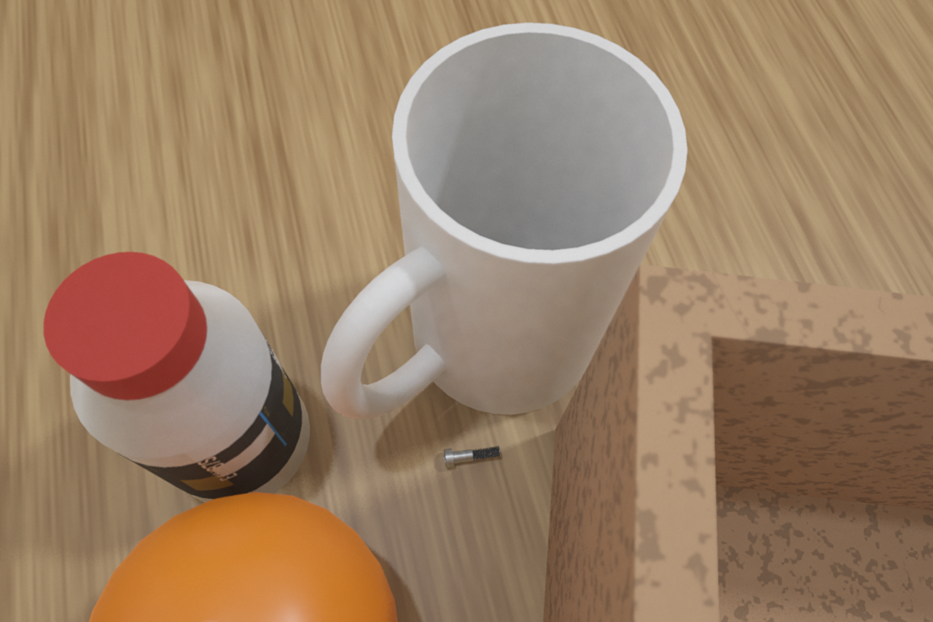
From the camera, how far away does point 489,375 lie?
21.8 centimetres

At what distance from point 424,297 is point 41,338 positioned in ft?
0.50

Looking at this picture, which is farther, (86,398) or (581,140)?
(581,140)

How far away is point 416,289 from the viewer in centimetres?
16.7

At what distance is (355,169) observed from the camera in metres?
0.29

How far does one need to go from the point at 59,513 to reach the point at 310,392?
8.7 cm

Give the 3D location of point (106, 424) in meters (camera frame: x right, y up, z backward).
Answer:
(-0.083, -0.026, -0.169)

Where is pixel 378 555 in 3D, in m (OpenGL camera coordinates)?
(-0.028, -0.077, -0.232)

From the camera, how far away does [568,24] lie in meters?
0.33

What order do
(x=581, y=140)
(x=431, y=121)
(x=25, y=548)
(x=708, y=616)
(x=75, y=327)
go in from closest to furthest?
(x=708, y=616)
(x=75, y=327)
(x=431, y=121)
(x=581, y=140)
(x=25, y=548)

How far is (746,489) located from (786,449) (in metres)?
0.05

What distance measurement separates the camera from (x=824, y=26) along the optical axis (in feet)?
1.08

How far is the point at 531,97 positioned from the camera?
198mm

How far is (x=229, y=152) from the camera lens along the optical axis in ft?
0.96

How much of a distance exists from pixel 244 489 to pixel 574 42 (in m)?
0.16

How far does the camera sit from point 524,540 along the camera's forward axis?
23.5cm

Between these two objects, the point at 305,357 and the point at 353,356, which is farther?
the point at 305,357
